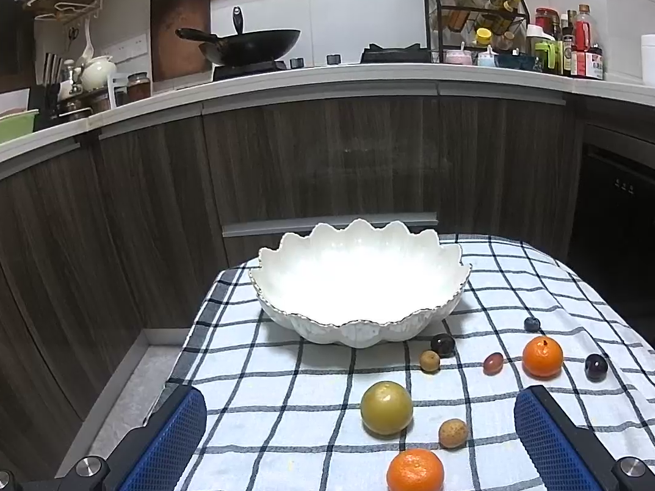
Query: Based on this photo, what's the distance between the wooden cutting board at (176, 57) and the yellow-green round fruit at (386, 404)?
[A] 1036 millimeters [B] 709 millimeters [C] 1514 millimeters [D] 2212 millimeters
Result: [C] 1514 millimeters
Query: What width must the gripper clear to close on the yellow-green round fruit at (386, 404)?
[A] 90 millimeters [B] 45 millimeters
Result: [B] 45 millimeters
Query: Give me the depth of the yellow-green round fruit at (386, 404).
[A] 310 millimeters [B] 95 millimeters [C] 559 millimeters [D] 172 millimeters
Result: [A] 310 millimeters
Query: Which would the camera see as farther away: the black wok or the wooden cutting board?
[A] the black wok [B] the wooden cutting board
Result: [B] the wooden cutting board
